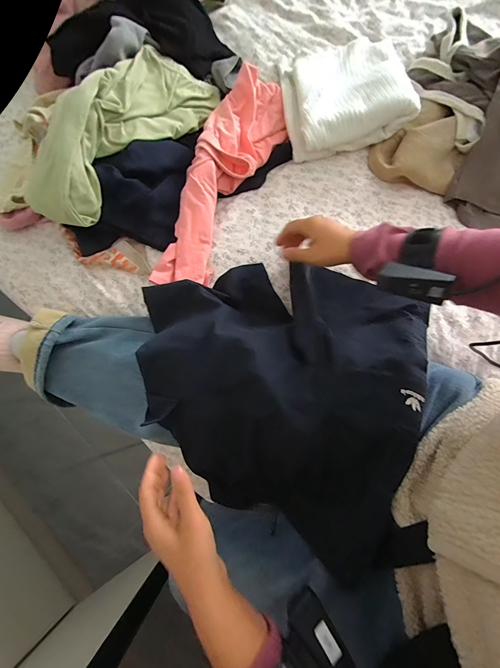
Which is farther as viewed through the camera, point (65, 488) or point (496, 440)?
point (65, 488)

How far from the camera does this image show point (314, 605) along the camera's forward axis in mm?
274

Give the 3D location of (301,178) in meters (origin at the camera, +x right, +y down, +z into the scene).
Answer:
(0.096, -0.291, 0.551)

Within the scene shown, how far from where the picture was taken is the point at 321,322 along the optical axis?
1.447 feet

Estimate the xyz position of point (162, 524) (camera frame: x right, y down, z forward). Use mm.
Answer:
(-90, 194, 299)

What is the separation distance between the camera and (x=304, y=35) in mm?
610

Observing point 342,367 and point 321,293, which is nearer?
point 342,367

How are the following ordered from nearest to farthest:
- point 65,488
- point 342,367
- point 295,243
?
point 342,367, point 295,243, point 65,488

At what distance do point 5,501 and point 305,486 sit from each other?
92.9 centimetres

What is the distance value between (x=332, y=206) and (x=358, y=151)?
12.6 cm

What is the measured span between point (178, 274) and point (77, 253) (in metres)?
0.19

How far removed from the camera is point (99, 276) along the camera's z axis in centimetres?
51.5

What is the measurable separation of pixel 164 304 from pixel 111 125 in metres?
0.31

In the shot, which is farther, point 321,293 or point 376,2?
point 376,2

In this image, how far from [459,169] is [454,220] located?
0.09 m

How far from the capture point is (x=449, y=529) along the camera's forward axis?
20.8 centimetres

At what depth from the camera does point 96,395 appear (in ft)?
1.61

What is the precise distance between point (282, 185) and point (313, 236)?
0.698 feet

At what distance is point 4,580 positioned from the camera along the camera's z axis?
71.2 cm

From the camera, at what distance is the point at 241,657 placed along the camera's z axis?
244 millimetres

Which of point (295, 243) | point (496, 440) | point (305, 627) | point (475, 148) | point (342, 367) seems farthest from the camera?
point (475, 148)

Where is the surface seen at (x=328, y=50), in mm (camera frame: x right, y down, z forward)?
(157, -570, 591)

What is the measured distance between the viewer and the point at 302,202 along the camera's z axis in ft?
1.77
